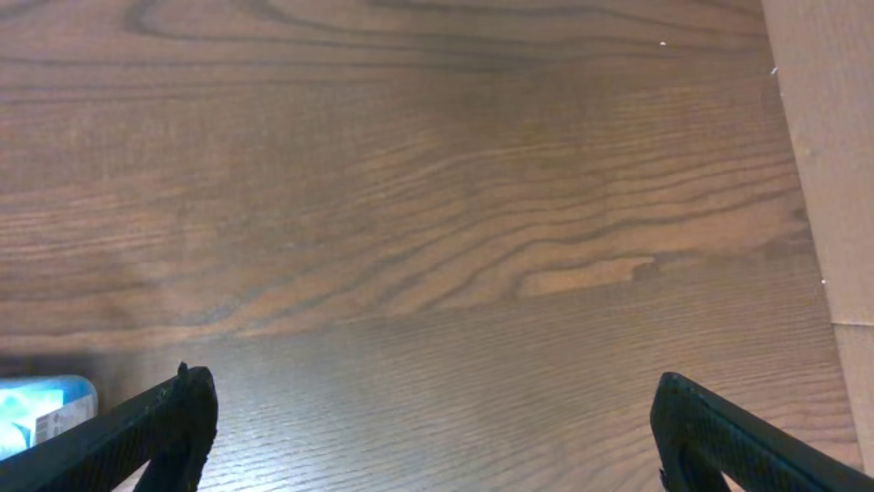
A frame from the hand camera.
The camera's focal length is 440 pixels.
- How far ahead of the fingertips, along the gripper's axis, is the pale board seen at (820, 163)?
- roughly 30.3 cm
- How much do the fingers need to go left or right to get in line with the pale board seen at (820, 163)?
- right by 33.1 cm
